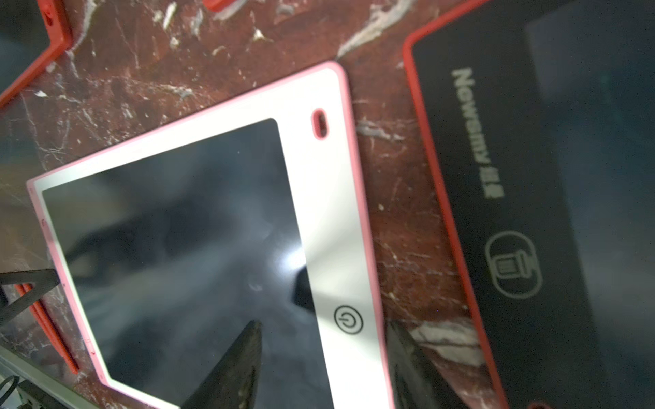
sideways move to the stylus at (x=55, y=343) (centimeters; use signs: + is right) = -29.6
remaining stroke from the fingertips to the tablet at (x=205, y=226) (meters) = 0.040
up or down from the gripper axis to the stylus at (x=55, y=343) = down
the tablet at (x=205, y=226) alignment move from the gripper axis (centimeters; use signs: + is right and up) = -6.2, 2.3
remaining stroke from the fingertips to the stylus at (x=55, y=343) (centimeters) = 9.7
